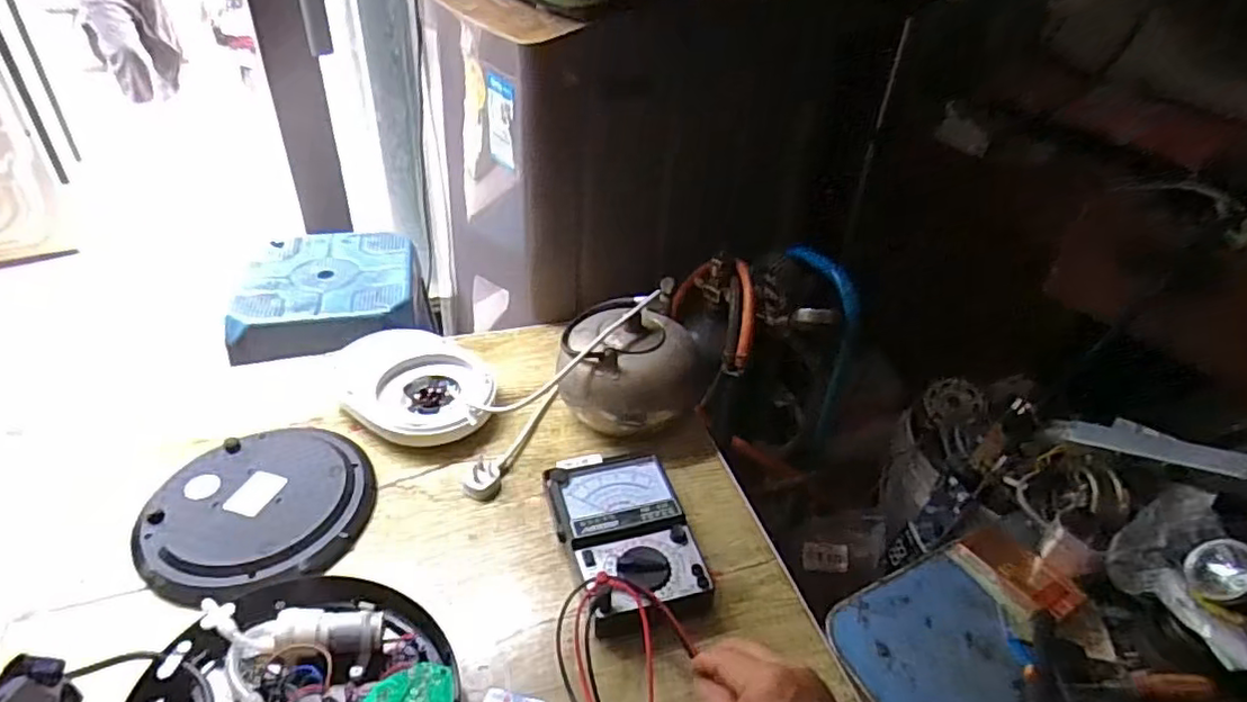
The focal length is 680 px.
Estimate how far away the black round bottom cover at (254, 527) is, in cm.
66.3
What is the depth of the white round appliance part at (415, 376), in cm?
80.5
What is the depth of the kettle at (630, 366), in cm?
80.7
